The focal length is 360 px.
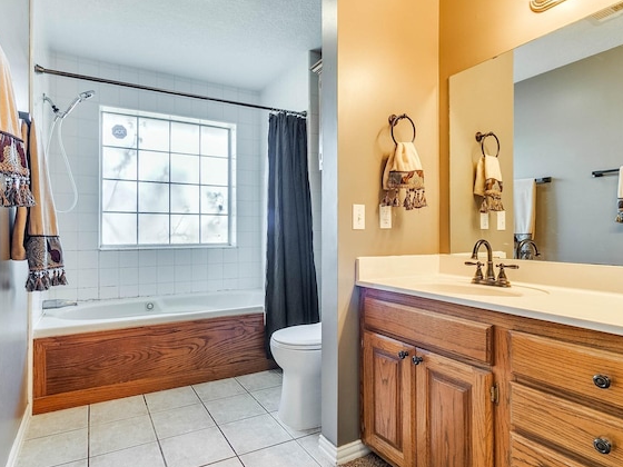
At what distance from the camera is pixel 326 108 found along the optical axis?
5.61ft

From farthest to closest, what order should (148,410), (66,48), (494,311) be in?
(66,48)
(148,410)
(494,311)

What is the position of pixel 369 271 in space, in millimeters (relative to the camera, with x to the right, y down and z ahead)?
(272, 182, 1697)

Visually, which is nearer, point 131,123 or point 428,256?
point 428,256

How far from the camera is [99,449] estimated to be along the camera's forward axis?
66.9 inches

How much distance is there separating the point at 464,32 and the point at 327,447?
2137 mm

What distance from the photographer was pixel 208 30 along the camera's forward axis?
2.66m

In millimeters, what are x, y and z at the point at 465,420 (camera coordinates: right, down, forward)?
(514, 628, 1208)

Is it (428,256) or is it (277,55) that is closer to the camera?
(428,256)

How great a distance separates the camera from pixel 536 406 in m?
1.02

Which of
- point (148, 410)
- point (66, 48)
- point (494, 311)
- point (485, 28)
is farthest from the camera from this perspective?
point (66, 48)

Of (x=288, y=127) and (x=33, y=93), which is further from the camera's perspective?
(x=288, y=127)

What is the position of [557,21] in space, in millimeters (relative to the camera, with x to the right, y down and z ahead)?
(989, -851, 1510)

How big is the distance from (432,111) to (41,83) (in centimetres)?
261

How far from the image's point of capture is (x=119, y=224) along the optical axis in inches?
126

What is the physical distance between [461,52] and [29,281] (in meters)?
2.31

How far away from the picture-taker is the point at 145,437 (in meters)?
1.81

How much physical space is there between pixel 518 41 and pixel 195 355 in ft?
8.50

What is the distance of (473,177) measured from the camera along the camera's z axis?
186 centimetres

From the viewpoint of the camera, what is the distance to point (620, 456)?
0.86 m

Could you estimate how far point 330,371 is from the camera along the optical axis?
1673 millimetres

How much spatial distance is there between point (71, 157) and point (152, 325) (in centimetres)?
170

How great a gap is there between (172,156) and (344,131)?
2.40m
